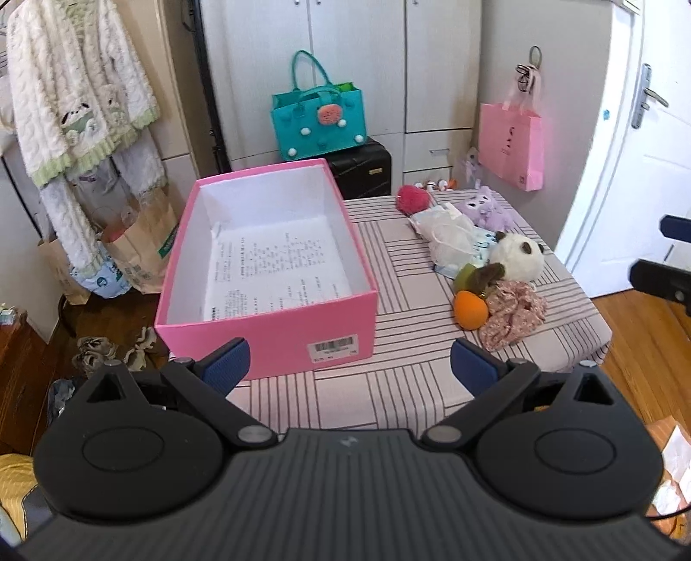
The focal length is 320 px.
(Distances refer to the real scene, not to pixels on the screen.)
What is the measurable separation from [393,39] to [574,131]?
0.701 m

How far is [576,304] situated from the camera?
0.384 m

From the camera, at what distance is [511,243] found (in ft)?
1.261

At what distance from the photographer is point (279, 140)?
942 mm

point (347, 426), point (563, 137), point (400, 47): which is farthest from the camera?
point (400, 47)

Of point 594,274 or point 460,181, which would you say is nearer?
point 594,274

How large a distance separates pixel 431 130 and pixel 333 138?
50.4 cm

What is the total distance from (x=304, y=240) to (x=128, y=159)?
3.145ft

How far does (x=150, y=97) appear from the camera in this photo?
33.10 inches

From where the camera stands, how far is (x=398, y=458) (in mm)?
51

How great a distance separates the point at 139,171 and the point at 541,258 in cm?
128.8

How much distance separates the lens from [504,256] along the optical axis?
386 millimetres

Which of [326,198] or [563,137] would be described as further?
[563,137]

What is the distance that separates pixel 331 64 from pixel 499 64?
657 mm

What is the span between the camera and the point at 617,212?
2.738 ft

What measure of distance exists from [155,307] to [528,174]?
1.562 m

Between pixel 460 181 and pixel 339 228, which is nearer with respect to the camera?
pixel 339 228

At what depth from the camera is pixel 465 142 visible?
132.7 cm

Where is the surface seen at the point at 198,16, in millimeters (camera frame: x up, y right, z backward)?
(815, -484, -726)

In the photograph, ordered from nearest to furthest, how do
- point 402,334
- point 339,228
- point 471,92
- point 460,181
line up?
point 402,334 < point 339,228 < point 471,92 < point 460,181

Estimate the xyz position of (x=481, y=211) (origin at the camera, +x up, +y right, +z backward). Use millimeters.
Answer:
(91, 222, -498)

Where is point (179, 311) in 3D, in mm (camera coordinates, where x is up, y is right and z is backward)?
(-48, -180, -311)

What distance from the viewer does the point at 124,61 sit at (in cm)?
69.9
